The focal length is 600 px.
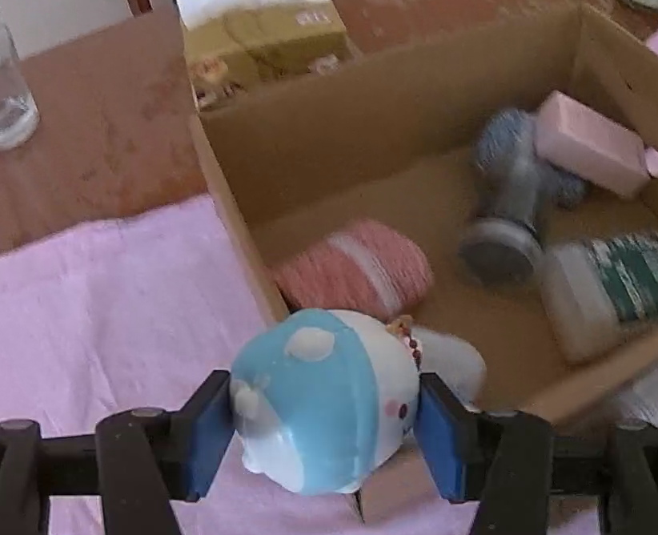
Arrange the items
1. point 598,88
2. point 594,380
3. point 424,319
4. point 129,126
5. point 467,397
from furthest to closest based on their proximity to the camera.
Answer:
point 129,126, point 598,88, point 424,319, point 467,397, point 594,380

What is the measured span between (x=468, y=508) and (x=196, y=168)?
30.8cm

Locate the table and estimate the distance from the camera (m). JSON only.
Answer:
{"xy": [13, 186], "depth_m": 0.452}

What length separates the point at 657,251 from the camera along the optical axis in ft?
1.043

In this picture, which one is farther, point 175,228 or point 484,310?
point 175,228

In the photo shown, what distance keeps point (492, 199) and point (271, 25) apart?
0.235 m

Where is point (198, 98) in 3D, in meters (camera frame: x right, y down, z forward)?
(-0.107, -0.137, 0.466)

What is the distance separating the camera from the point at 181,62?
0.529 metres

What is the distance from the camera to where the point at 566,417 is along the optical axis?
10.13 inches

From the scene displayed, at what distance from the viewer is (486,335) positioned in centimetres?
34.3

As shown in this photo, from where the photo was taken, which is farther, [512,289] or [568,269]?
[512,289]

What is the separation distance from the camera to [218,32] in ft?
1.471

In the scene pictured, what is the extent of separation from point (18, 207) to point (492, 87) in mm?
377

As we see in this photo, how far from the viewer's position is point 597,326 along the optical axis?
297 mm

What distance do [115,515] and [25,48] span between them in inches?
47.34

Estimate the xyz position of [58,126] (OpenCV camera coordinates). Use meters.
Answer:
(-0.245, -0.125, 0.492)

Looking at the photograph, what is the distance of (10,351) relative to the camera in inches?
13.85

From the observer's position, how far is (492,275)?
34.6cm
